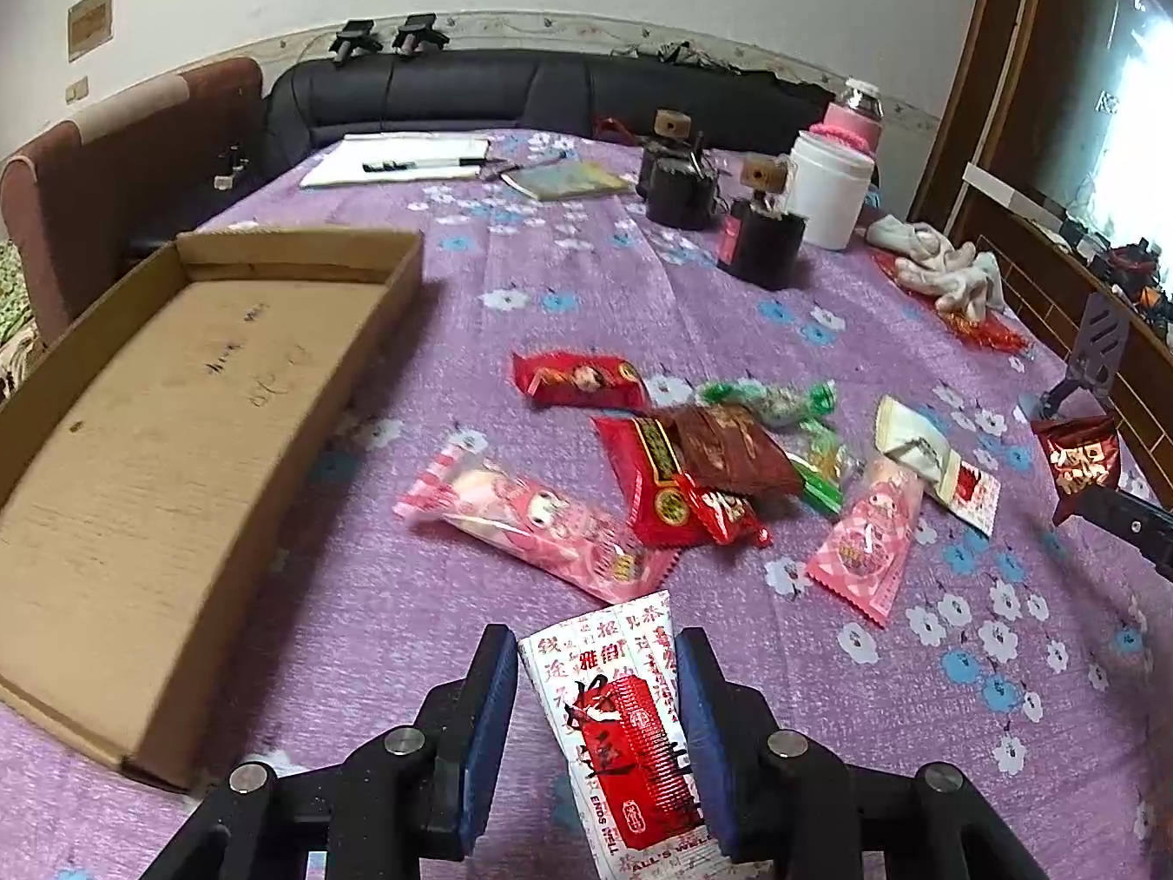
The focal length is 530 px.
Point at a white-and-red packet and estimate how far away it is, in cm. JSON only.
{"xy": [602, 671], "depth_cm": 11.4}
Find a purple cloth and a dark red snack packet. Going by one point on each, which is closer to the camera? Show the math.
Purple cloth: at (573, 267), depth ≈ 33.0 cm
Dark red snack packet: at (549, 377), depth ≈ 23.1 cm
Depths: 23.1 < 33.0
Answer: dark red snack packet
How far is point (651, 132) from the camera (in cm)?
119.3
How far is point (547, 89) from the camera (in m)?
1.107
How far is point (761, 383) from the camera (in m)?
0.279
